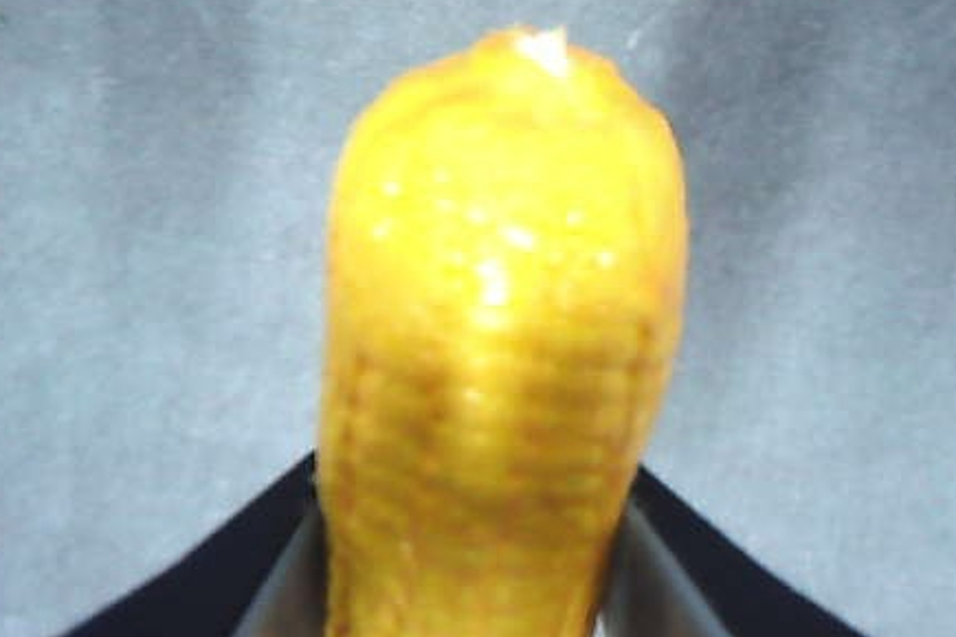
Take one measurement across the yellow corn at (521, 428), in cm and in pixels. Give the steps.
Physical span ≈ 3.6 cm
Edges: (321, 415), (643, 436)
Span in pixels = √((643 - 321)² + (436 - 415)²) = 323 px
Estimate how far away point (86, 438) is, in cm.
29.3
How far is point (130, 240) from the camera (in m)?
0.289
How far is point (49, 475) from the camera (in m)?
0.294
